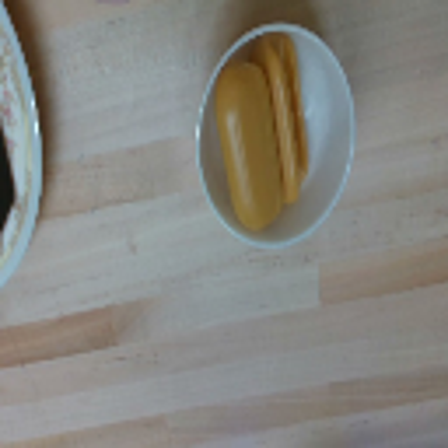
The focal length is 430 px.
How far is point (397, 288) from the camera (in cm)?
39.3
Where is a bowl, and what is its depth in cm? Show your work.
Position in the image: (327, 99)
Endpoints: (197, 136), (355, 136)
Size in pixels = 355 − 197 = 158 px
Real size ≈ 11.1 cm
Distance = focal length × real size ÷ size in pixels = 430 × 11.1 ÷ 158 = 30.2 cm
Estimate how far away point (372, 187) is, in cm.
35.9
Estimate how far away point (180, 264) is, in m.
0.386
